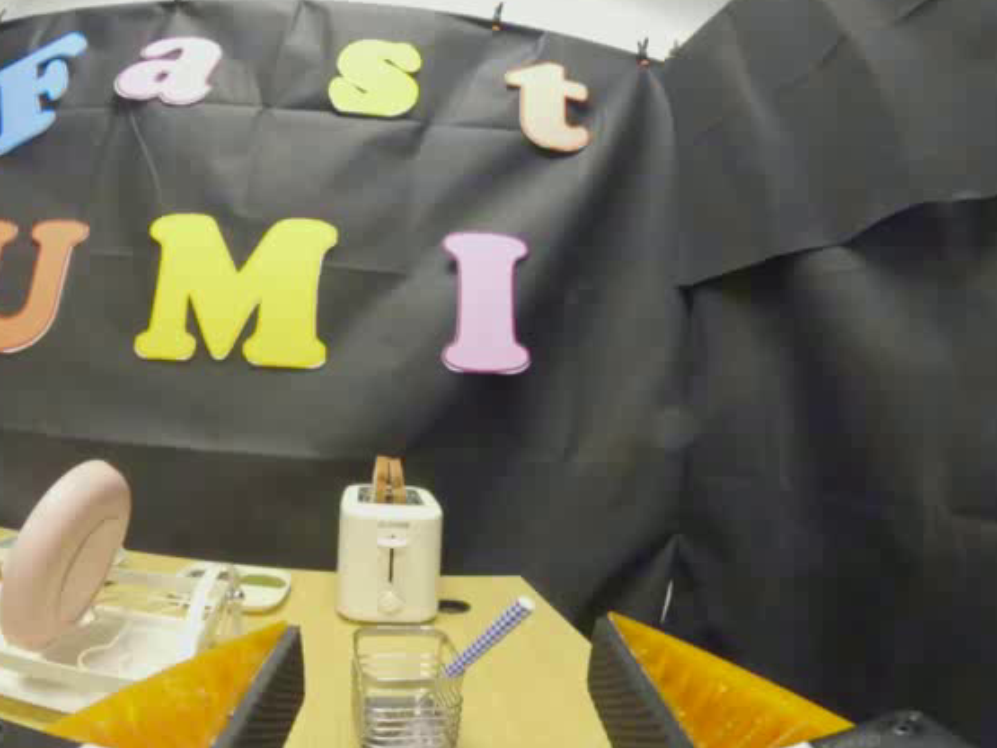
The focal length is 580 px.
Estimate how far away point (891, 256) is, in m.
0.60
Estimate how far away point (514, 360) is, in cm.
108.3
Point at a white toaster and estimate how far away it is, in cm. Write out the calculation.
Pixel: (390, 531)
Edges: (338, 552), (438, 555)
Size in pixels = sqrt((438 - 338)^2 + (555 - 552)^2) = 100 px
True size: about 11.8 cm
Depth = focal length * true size / size in pixels = 580 * 11.8 / 100 = 68.4 cm
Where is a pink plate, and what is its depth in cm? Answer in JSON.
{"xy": [70, 536], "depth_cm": 35.6}
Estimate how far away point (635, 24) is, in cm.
123.6
